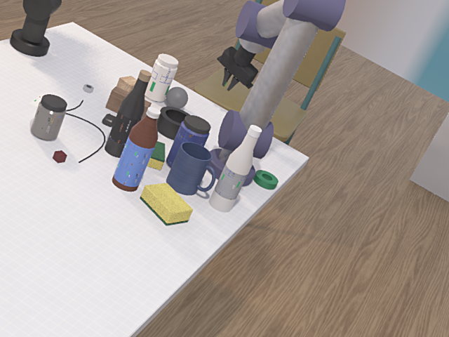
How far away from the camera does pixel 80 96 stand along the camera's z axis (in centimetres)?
226.1

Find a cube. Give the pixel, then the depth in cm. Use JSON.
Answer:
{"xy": [59, 156], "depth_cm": 191.0}

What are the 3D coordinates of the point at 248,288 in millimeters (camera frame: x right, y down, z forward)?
(92, 459, 3109)

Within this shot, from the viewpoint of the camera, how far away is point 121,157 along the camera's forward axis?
6.280 ft

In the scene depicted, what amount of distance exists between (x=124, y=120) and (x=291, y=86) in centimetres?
330.9

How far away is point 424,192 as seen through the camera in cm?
459.9

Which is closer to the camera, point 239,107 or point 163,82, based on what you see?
point 163,82

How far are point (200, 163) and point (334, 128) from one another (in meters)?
3.001

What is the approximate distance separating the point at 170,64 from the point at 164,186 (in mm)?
544

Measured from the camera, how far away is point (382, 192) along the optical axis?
4.377m

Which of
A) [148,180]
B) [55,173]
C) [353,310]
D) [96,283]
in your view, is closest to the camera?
[96,283]

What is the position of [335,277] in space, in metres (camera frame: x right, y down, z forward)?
(0.468, 0.459, 3.432)

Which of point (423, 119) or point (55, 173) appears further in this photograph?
point (423, 119)

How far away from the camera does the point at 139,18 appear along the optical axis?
517.7cm

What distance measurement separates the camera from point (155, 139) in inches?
74.21

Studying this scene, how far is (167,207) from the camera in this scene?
186.8 cm

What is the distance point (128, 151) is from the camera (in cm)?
189.2

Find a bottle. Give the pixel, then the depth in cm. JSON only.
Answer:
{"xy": [128, 115], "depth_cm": 199.7}

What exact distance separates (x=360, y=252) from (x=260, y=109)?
5.868 feet
